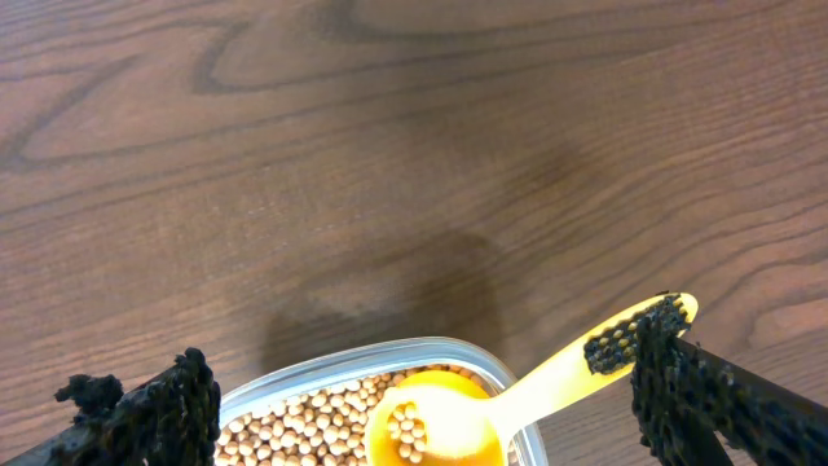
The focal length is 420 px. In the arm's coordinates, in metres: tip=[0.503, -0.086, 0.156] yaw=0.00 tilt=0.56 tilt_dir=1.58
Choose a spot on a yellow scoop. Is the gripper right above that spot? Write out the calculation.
Yellow scoop: pixel (472, 421)
Going straight down, the gripper lands at: (412, 337)
Gap right in the picture ≈ 0.026 m
Gap up in the picture ≈ -0.035 m
Picture right, in the arm's axes = (cos(yaw), sin(yaw)) = (cos(0.00), sin(0.00)) = (1.000, 0.000)
Picture up, in the arm's axes = (-sin(yaw), cos(yaw)) = (0.000, 1.000)
Move = gap right * picture right + gap up * picture up = 0.026 * (1.000, 0.000) + (-0.035) * (0.000, 1.000) = (0.026, -0.035) m
Target = tip + move = (0.503, -0.086) + (0.026, -0.035) = (0.529, -0.121) m
Length of the move = sqrt(0.026^2 + (-0.035)^2) = 0.044 m
Lined up (within 0.02 m)? 0.044 >= 0.02, so no
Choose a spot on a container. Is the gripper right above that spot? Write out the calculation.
Container: pixel (390, 356)
Going straight down, the gripper lands at: (412, 337)
Gap right in the picture ≈ -0.010 m
Gap up in the picture ≈ -0.008 m
Picture right, in the arm's axes = (cos(yaw), sin(yaw)) = (cos(0.00), sin(0.00)) = (1.000, 0.000)
Picture up, in the arm's axes = (-sin(yaw), cos(yaw)) = (0.000, 1.000)
Move = gap right * picture right + gap up * picture up = -0.010 * (1.000, 0.000) + (-0.008) * (0.000, 1.000) = (-0.010, -0.008) m
Target = tip + move = (0.503, -0.086) + (-0.010, -0.008) = (0.493, -0.094) m
Length of the move = sqrt((-0.010)^2 + (-0.008)^2) = 0.013 m
Lined up (within 0.02 m)? 0.013 < 0.02, so yes
